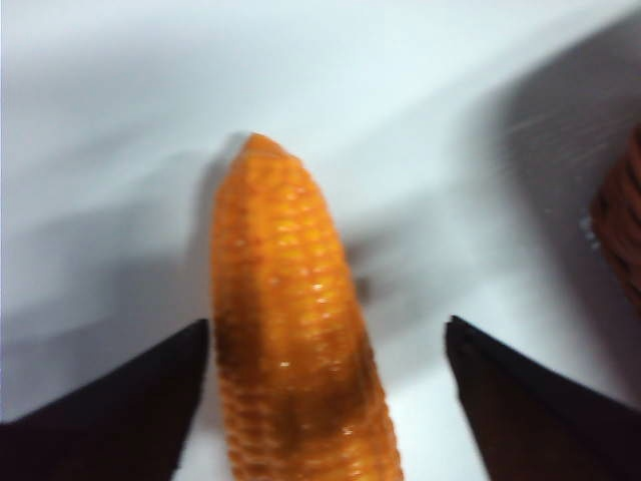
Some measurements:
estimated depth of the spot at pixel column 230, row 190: 13 cm
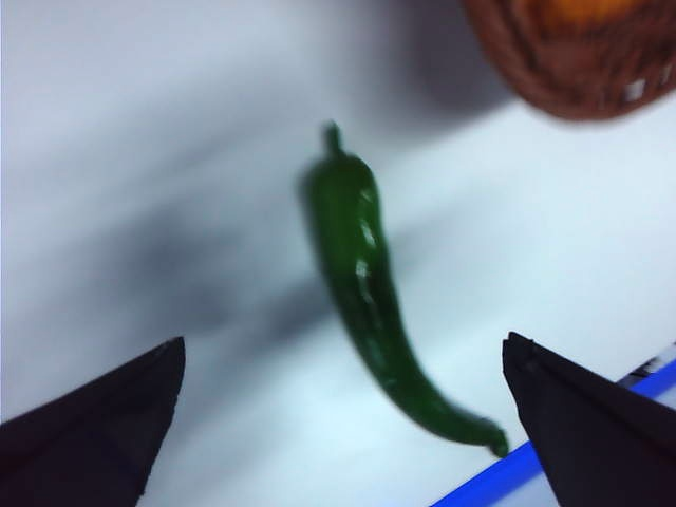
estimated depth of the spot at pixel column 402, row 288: 24 cm
